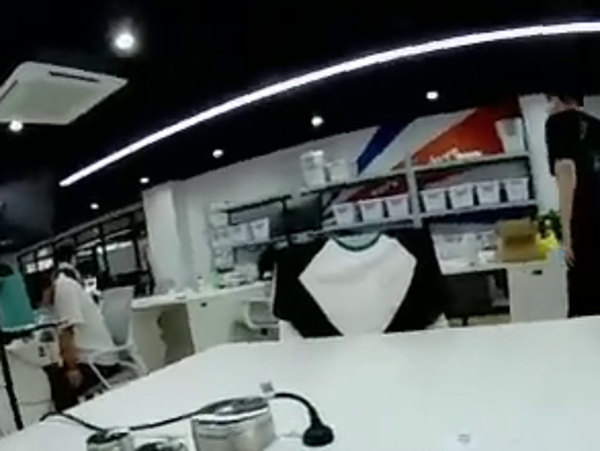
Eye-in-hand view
Prompt: Compute the depth of the point at column 87, row 335 in camera coordinates. Use a full sentence.
Response: Along the camera's viewing axis, the point at column 87, row 335 is 2.18 m out.

Prompt: Can you tell how far the point at column 115, row 326 is from the camera? Use a full sentence.
Response: Looking through the camera, the point at column 115, row 326 is about 2.42 m away.

Prompt: depth from camera for the point at column 439, row 218
Use a full sentence.
Response: Looking through the camera, the point at column 439, row 218 is about 4.82 m away.

Prompt: The point at column 164, row 304 — depth? Use a full sentence.
Response: The distance from the camera to the point at column 164, row 304 is 3.55 m.

Prompt: The point at column 146, row 339 and the point at column 115, row 386: which one is nearer to the camera? Use a full sentence.
Response: The nearer to the camera, of the point at column 146, row 339 and the point at column 115, row 386, is the point at column 115, row 386.

Prompt: Along the viewing direction, how far away is the point at column 365, row 244? Use a full sentence.
Response: Relative to the camera, the point at column 365, row 244 sits at a depth of 1.22 m.

